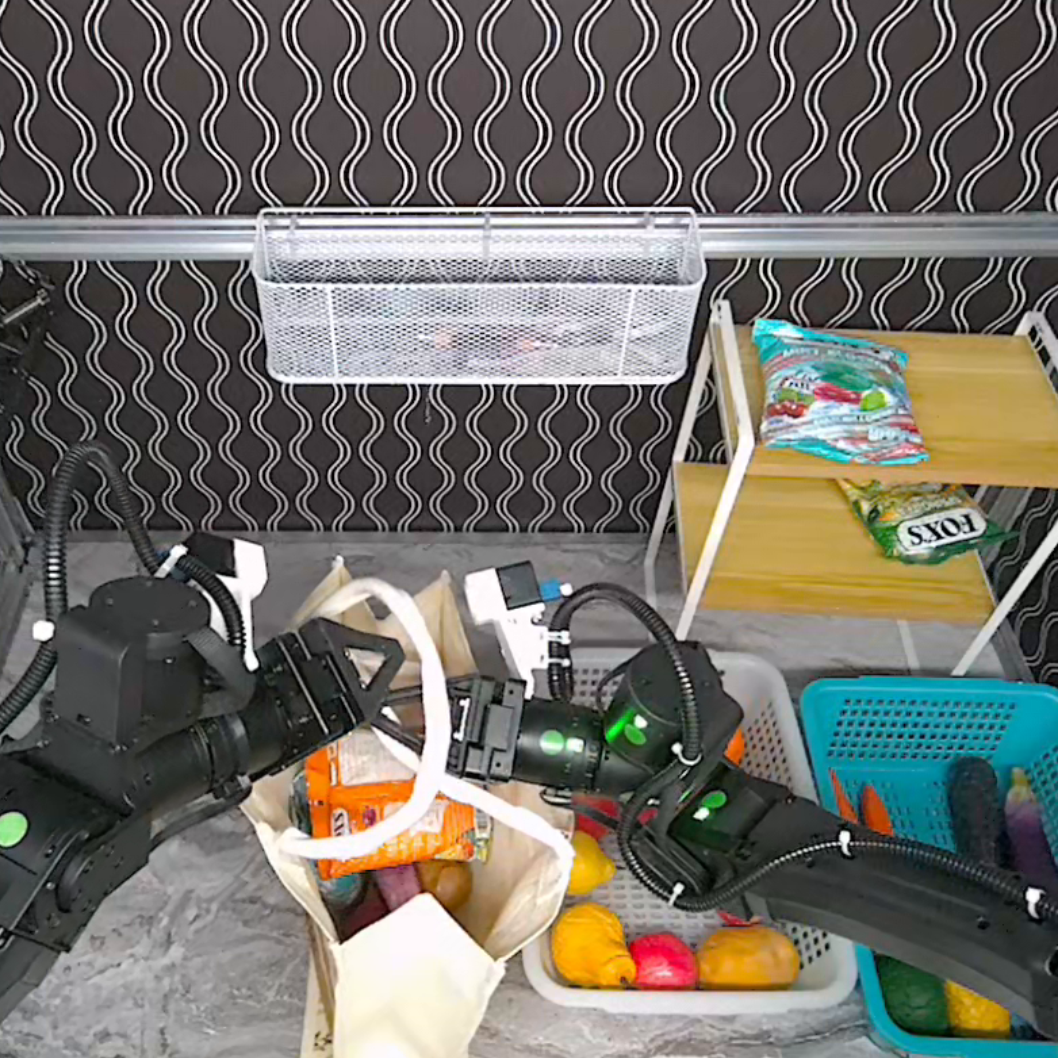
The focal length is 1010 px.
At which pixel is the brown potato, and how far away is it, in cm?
(451, 880), 85.6 cm
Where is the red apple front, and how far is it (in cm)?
(662, 961), 83.2 cm
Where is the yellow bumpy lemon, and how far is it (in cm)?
(590, 949), 84.5 cm
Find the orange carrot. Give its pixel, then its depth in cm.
(873, 812), 98.0 cm
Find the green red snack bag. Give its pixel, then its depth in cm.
(842, 399), 81.9 cm
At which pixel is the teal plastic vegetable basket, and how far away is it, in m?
(881, 752), 1.011 m
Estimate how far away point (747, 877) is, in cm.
57.9
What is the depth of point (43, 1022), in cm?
86.9
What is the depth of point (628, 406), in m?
1.134
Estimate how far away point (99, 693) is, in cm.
45.7
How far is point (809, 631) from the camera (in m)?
1.140
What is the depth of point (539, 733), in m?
0.637
